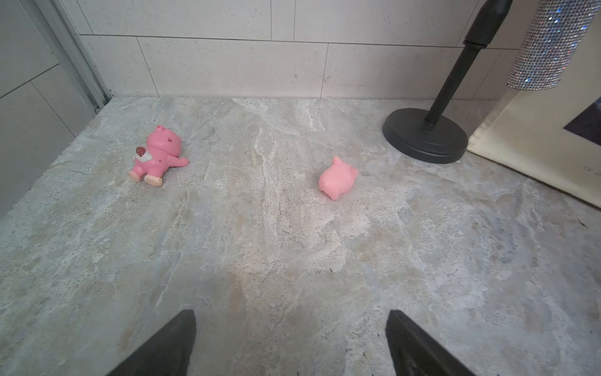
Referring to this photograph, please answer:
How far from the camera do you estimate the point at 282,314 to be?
0.518 feet

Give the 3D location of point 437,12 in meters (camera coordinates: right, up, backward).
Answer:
(0.243, 0.289, -0.350)

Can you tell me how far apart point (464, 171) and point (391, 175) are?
0.101 m

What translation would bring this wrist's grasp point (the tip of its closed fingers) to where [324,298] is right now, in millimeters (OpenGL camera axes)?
(25, -24, -71)

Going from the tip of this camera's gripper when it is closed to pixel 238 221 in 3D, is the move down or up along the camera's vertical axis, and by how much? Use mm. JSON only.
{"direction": "up", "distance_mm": 29}

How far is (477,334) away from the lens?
0.154 metres

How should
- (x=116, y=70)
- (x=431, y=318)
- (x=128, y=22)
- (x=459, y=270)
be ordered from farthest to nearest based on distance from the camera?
(x=116, y=70)
(x=128, y=22)
(x=459, y=270)
(x=431, y=318)

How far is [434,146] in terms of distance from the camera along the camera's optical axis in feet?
0.908

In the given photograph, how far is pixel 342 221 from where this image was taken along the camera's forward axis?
21.2 cm

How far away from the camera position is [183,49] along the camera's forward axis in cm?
35.0

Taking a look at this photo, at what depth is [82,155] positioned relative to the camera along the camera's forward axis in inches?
10.15

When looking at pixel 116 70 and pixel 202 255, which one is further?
pixel 116 70

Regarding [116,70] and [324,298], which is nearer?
[324,298]

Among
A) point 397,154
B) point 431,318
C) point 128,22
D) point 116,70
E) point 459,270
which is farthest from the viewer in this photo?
point 116,70

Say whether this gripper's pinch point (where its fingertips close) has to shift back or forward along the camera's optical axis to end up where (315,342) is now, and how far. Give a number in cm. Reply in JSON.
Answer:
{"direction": "forward", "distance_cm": 5.2}

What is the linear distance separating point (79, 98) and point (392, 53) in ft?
1.687

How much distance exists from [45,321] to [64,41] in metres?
0.343

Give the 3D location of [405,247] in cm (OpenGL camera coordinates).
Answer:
(10.7, -4.4, -19.7)

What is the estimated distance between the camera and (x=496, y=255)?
7.68 inches

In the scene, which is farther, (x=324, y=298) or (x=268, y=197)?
(x=268, y=197)

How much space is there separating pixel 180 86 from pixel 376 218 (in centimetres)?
39.3

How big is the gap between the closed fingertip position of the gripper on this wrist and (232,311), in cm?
8.1

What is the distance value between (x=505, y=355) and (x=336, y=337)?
119 millimetres

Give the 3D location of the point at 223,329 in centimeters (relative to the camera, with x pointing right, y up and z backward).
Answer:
(-4.8, -8.8, -15.0)

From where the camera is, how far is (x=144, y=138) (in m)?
0.282

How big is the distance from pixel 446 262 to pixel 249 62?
396 mm

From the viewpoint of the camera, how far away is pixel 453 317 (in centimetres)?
16.0
